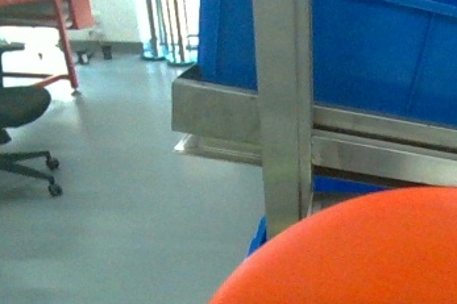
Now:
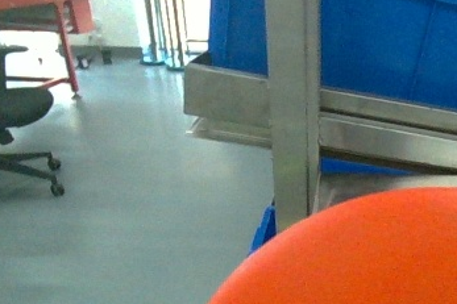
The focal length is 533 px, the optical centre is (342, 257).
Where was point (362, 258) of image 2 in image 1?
moved
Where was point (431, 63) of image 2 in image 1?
[429, 77]
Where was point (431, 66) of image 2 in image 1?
[429, 80]
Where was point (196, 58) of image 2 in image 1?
[187, 69]
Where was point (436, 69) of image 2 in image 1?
[434, 82]
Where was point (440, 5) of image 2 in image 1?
[439, 18]
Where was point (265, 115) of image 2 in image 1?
[256, 132]
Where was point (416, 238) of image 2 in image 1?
moved
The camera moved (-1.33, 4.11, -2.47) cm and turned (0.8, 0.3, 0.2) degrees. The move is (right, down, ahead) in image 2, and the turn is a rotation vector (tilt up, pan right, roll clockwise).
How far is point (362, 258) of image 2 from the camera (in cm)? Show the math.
In image 1: it moved, so can't triangulate
Depth by eye: about 7.6 cm
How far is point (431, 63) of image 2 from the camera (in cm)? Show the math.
In image 1: (429, 77)
Lens distortion: small
Corrected for the turn = (429, 77) rotated by (-0.8, -0.3, -0.2) degrees = (425, 85)
Disparity in y = 85 - 63 = 22 px
Pixels from centre = 85 - 257 = -172 px
Depth = (focal length * move down - pixels from centre * move ahead) / disparity = (533 * 4.11 - (-172) * (-2.47)) / 22 = (2190.63 - 424.84) / 22 = 1765.79 / 22 = 80.3 cm
